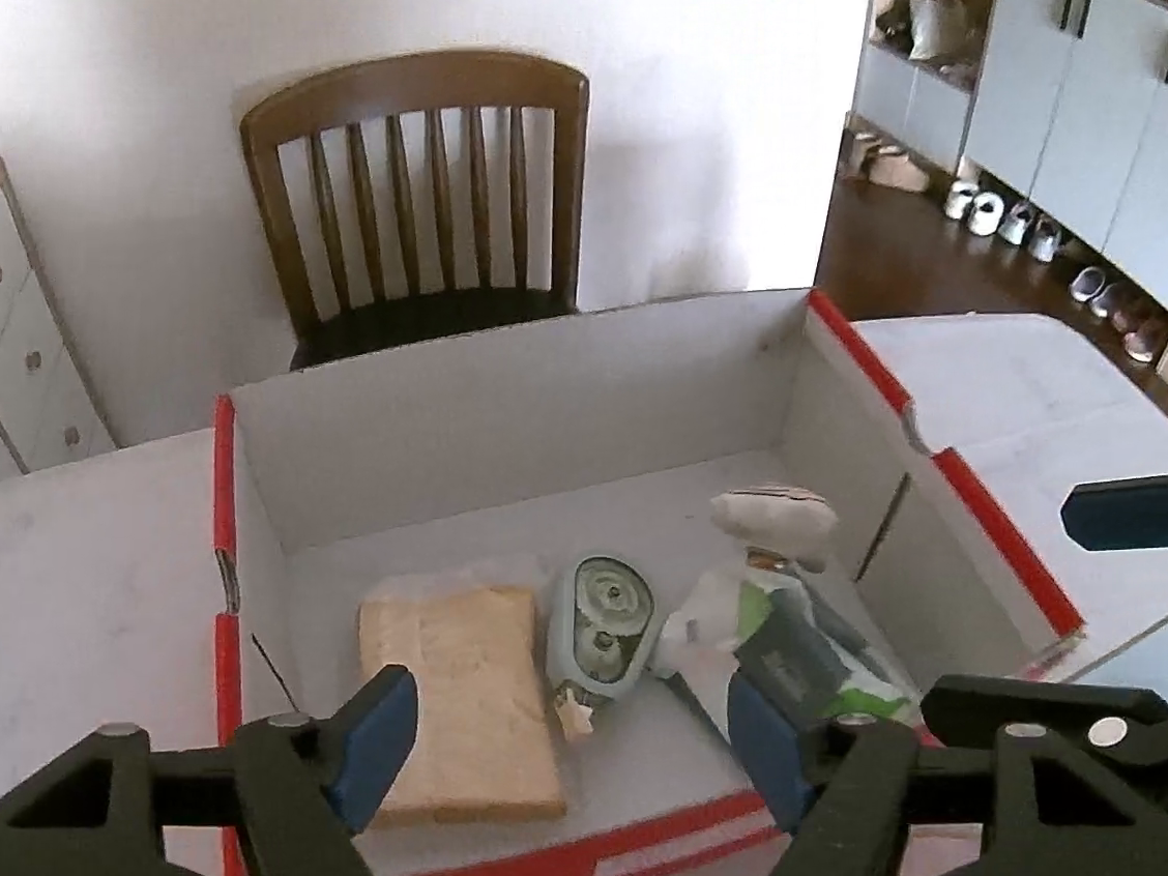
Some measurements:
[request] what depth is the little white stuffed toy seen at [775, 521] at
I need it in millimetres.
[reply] 293 mm
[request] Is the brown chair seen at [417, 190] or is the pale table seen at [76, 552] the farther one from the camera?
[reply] The brown chair
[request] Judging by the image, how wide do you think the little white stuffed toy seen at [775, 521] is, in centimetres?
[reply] 2.7 cm
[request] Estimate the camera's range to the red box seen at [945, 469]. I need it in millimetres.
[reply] 277 mm
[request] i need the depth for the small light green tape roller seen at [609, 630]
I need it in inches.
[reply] 12.5 in
